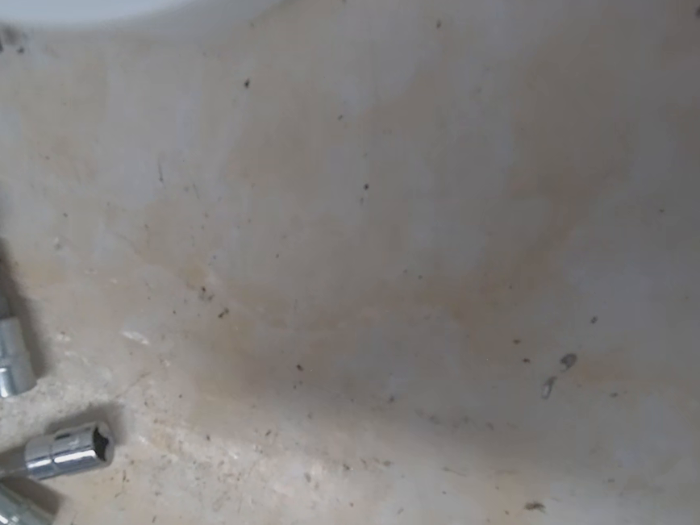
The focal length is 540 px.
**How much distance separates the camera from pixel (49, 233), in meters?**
0.124 m

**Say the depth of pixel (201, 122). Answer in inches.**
4.9 in

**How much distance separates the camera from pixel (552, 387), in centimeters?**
14.0 cm

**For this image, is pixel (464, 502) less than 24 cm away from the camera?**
yes

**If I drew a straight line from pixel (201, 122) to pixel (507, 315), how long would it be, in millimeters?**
82 mm

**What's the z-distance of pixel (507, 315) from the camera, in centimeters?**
13.7 cm

